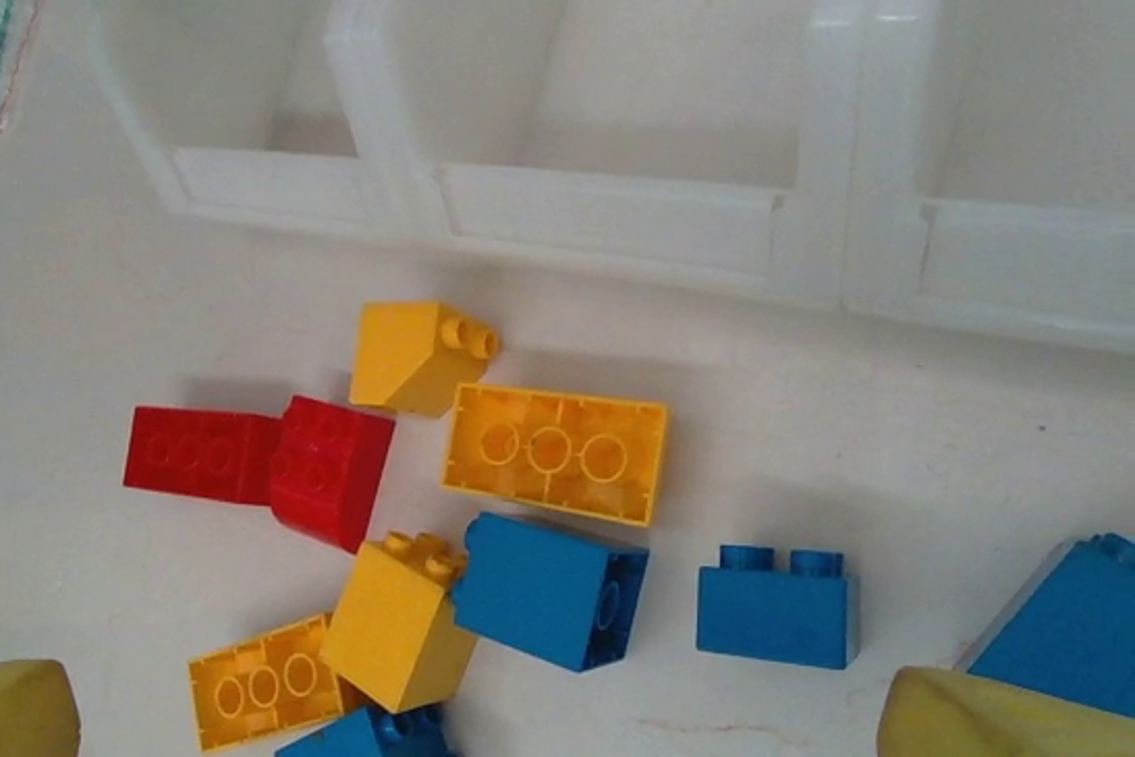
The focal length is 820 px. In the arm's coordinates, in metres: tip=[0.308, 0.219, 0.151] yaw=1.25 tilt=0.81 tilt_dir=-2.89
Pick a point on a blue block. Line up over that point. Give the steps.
Blue block: at (550, 594)
Going straight down, the gripper lands at: (710, 639)
Offset right in the image ~ -0.039 m
Offset up in the image ~ 0.009 m
Image right, in the arm's axes = (cos(yaw), sin(yaw)) = (cos(1.25), sin(1.25)) = (0.315, 0.949)
Image up, in the arm's axes = (-sin(yaw), cos(yaw)) = (-0.949, 0.315)
Move = offset right * image right + offset up * image up = -0.039 * (0.315, 0.949) + 0.009 * (-0.949, 0.315) = (-0.021, -0.034) m
Goal = tip + move = (0.308, 0.219) + (-0.021, -0.034) = (0.287, 0.185) m
Length of the move = sqrt((-0.021)**2 + (-0.034)**2) = 0.040 m
Lined up before moving (within 0.02 m)? 0.040 >= 0.02, so no
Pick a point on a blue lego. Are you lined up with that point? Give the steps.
Blue lego: at (795, 619)
Going straight down, the gripper lands at: (710, 639)
Offset right in the image ~ 0.020 m
Offset up in the image ~ 0.004 m
Image right, in the arm's axes = (cos(yaw), sin(yaw)) = (cos(1.25), sin(1.25)) = (0.315, 0.949)
Image up, in the arm's axes = (-sin(yaw), cos(yaw)) = (-0.949, 0.315)
Move = offset right * image right + offset up * image up = 0.020 * (0.315, 0.949) + 0.004 * (-0.949, 0.315) = (0.003, 0.020) m
Goal = tip + move = (0.308, 0.219) + (0.003, 0.020) = (0.311, 0.239) m
Length of the move = sqrt(0.003**2 + 0.020**2) = 0.02022 m
Lined up (within 0.02 m)? 0.02022 >= 0.02, so no
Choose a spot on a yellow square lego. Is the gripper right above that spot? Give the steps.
Yellow square lego: at (395, 641)
Going straight down, the gripper lands at: (710, 639)
Offset right in the image ~ -0.087 m
Offset up in the image ~ -0.005 m
Image right, in the arm's axes = (cos(yaw), sin(yaw)) = (cos(1.25), sin(1.25)) = (0.315, 0.949)
Image up, in the arm's axes = (-sin(yaw), cos(yaw)) = (-0.949, 0.315)
Move = offset right * image right + offset up * image up = -0.087 * (0.315, 0.949) + (-0.005) * (-0.949, 0.315) = (-0.023, -0.084) m
Goal = tip + move = (0.308, 0.219) + (-0.023, -0.084) = (0.285, 0.135) m
Length of the move = sqrt((-0.023)**2 + (-0.084)**2) = 0.087 m
Lined up (within 0.02 m)? 0.087 >= 0.02, so no
